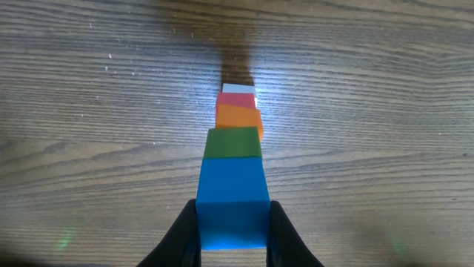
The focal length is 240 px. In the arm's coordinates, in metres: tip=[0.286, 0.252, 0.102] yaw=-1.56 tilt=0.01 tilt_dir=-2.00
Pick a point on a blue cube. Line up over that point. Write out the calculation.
Blue cube: pixel (233, 193)
Spot straight below the gripper: (236, 210)
Gap right in the image ≈ -0.001 m
Gap up in the image ≈ 0.016 m
Image right, in the arm's axes = (cos(yaw), sin(yaw)) = (cos(-1.56), sin(-1.56)) = (0.011, -1.000)
Image up, in the arm's axes = (-sin(yaw), cos(yaw)) = (1.000, 0.011)
Move = gap right · image right + gap up · image up = -0.001 · (0.011, -1.000) + 0.016 · (1.000, 0.011) = (0.016, 0.001) m
Goal = tip + move = (0.286, 0.252) + (0.016, 0.001) = (0.302, 0.253) m
Distance to move = √(0.016² + 0.001²) = 0.016 m
Lined up already (within 0.02 m)? 0.016 < 0.02, so yes
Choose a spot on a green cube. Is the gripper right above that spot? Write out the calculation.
Green cube: pixel (233, 142)
Spot straight below the gripper: (236, 210)
Gap right in the image ≈ -0.002 m
Gap up in the image ≈ 0.019 m
Image right, in the arm's axes = (cos(yaw), sin(yaw)) = (cos(-1.56), sin(-1.56)) = (0.011, -1.000)
Image up, in the arm's axes = (-sin(yaw), cos(yaw)) = (1.000, 0.011)
Move = gap right · image right + gap up · image up = -0.002 · (0.011, -1.000) + 0.019 · (1.000, 0.011) = (0.019, 0.002) m
Goal = tip + move = (0.286, 0.252) + (0.019, 0.002) = (0.305, 0.254) m
Distance to move = √(0.019² + 0.002²) = 0.019 m
Lined up (within 0.02 m)? 0.019 < 0.02, so yes
